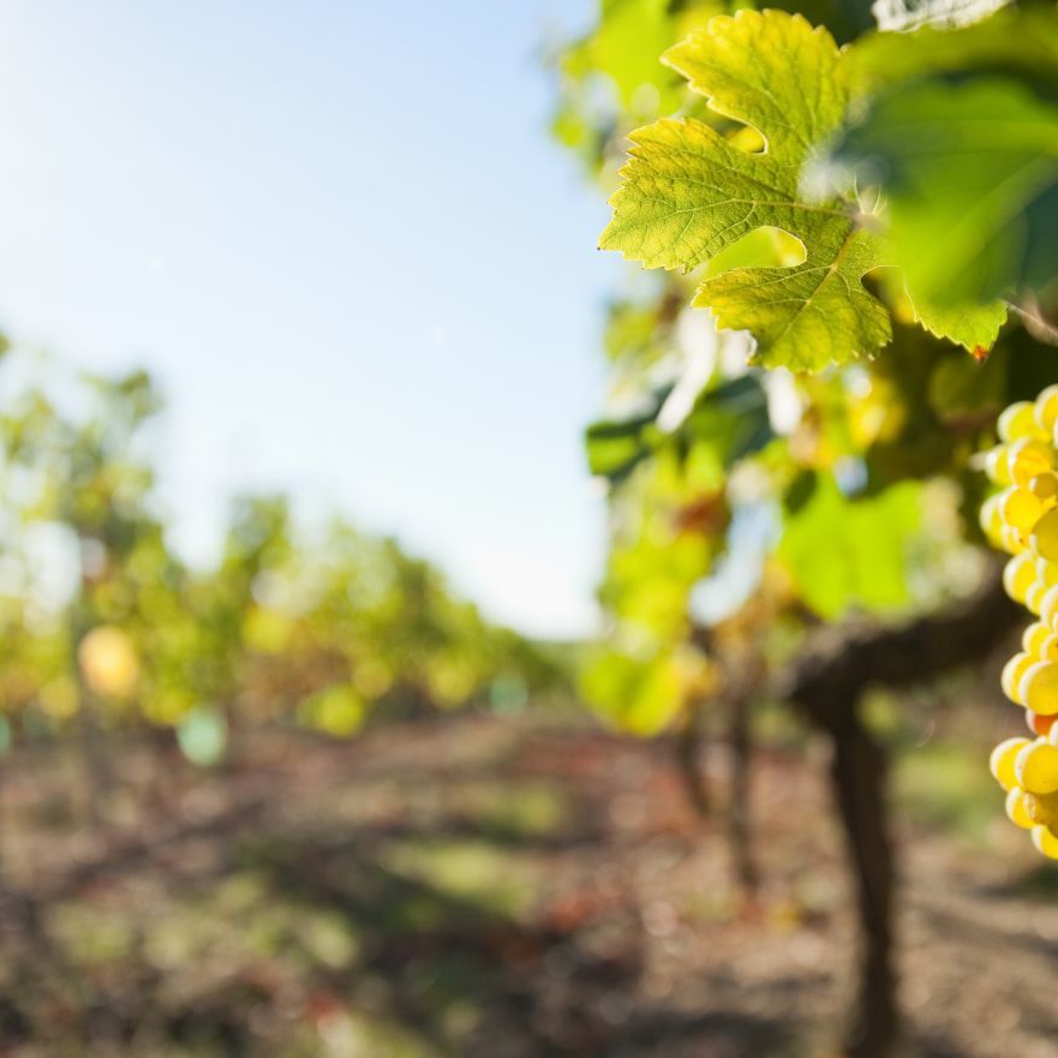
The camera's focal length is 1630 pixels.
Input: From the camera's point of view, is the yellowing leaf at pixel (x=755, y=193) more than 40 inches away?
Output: No.
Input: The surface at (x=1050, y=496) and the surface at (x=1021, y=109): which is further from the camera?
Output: The surface at (x=1050, y=496).
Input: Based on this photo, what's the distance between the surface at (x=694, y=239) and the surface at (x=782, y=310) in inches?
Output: Approx. 1.5 inches.
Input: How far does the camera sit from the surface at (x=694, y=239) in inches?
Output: Approx. 20.6 inches.
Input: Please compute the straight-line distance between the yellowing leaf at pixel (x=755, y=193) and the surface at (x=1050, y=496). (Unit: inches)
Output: Approx. 5.4 inches.
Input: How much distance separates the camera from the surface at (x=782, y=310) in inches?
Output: Approx. 21.3 inches.
